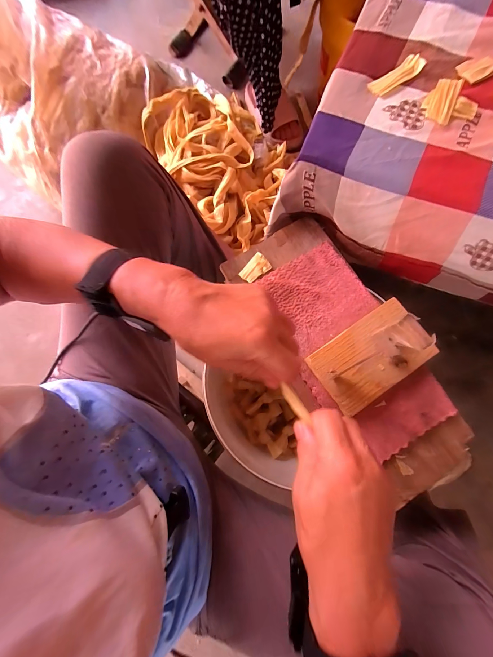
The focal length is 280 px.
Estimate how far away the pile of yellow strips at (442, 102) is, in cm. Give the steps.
Opposite edges: (461, 79), (439, 125)
Actual size ≈ 6.0 cm
Size in pixels = sqrt((461 - 439)^2 + (125 - 79)^2) = 51 px
Depth = focal length * actual size / size in pixels = 280 * 6.0 / 51 = 32.9 cm
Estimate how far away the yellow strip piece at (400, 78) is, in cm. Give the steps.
Opposite edges: (372, 94), (423, 58)
Actual size ≈ 7.8 cm
Size in pixels = sqrt((423 - 372)^2 + (94 - 58)^2) = 62 px
Depth = focal length * actual size / size in pixels = 280 * 7.8 / 62 = 35.2 cm
